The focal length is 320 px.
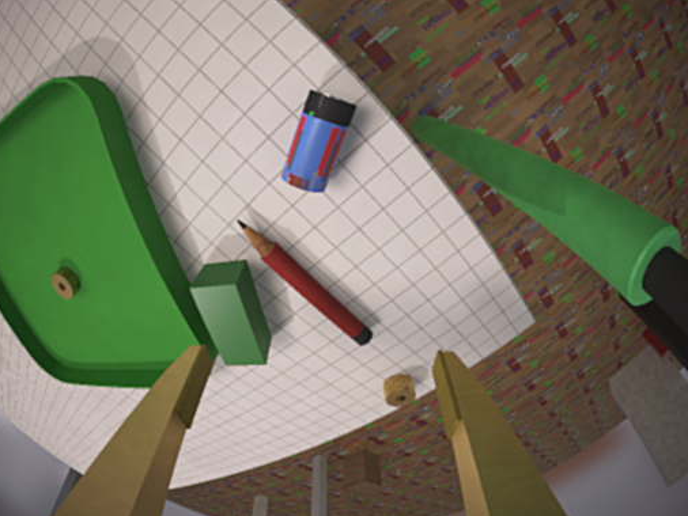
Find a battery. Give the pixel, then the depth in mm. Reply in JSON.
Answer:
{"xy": [317, 141], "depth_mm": 150}

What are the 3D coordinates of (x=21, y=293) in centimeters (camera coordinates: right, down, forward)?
(-34.6, 4.7, 22.2)

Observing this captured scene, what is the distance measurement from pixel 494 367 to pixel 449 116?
1375mm

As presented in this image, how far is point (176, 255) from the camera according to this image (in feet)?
0.679

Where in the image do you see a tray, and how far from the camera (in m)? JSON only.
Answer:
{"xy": [80, 228], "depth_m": 0.190}

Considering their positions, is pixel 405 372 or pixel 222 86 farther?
pixel 405 372

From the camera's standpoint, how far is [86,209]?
0.183m

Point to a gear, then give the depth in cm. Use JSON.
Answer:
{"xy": [399, 387], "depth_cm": 26.0}

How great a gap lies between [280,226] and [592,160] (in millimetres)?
1452

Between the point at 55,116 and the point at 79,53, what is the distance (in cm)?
4.8

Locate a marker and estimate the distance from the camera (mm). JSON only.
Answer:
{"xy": [307, 285], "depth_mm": 206}

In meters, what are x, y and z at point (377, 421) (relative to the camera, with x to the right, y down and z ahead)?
(0.208, 1.021, 1.831)

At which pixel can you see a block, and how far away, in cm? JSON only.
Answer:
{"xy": [233, 312], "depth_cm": 19.5}

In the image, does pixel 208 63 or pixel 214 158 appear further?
pixel 214 158

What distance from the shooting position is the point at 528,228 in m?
1.207

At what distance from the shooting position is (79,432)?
1.235 feet

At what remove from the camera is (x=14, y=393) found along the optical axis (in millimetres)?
345

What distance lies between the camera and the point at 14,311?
0.744ft

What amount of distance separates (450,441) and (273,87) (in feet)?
8.358

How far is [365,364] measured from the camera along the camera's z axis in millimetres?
265

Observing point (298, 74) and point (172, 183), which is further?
point (172, 183)

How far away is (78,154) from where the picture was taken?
6.40 inches
